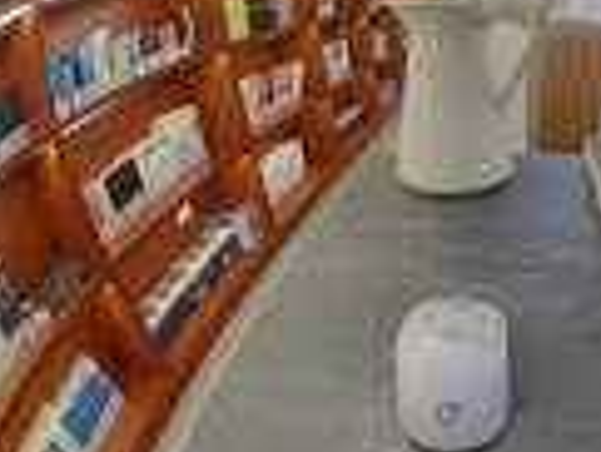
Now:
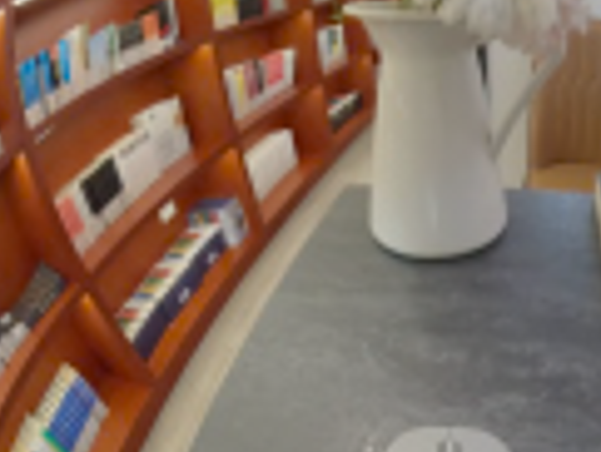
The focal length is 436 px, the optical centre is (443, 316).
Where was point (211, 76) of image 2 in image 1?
[226, 85]
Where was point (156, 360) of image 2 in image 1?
[175, 350]
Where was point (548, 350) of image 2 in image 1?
[553, 247]
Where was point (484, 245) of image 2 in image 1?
[494, 186]
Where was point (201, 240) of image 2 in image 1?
[216, 242]
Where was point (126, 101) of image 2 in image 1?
[147, 106]
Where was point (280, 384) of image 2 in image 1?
[331, 279]
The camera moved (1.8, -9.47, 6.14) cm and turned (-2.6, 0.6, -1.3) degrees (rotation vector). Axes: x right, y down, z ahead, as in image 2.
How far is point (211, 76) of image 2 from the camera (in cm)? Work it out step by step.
Match in image 1: (226, 85)
Lens distortion: too large to triangulate
Depth by eye ≈ 120.4 cm
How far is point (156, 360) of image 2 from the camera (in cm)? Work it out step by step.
Match in image 1: (175, 350)
Lens distortion: too large to triangulate
Depth by eye ≈ 121.5 cm
